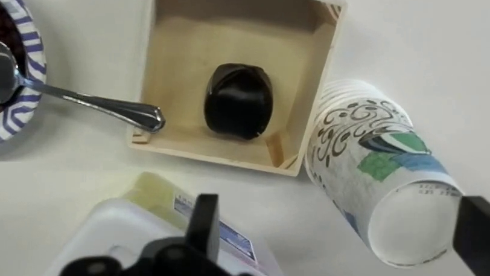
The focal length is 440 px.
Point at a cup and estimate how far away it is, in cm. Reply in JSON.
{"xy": [382, 177], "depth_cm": 24.6}
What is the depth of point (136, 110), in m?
0.303
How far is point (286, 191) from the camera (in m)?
0.422
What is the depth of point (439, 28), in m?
0.371
